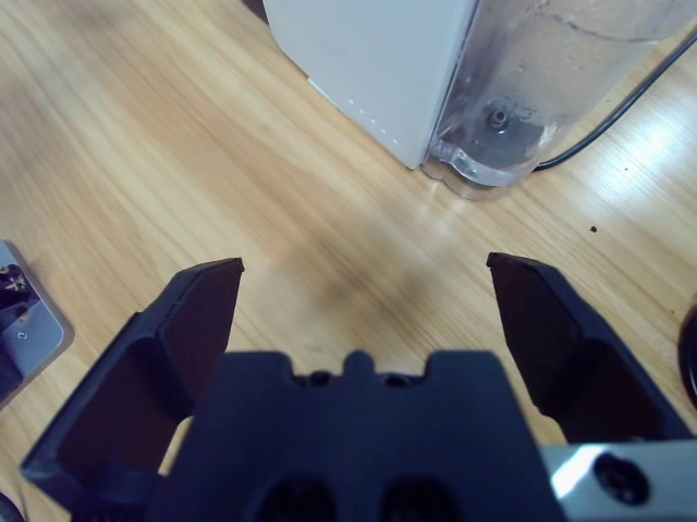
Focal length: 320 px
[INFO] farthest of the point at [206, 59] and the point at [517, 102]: The point at [206, 59]
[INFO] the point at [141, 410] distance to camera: 7.2 centimeters
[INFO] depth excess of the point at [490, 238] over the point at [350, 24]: 5.9 centimeters
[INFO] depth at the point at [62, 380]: 22.6 centimeters
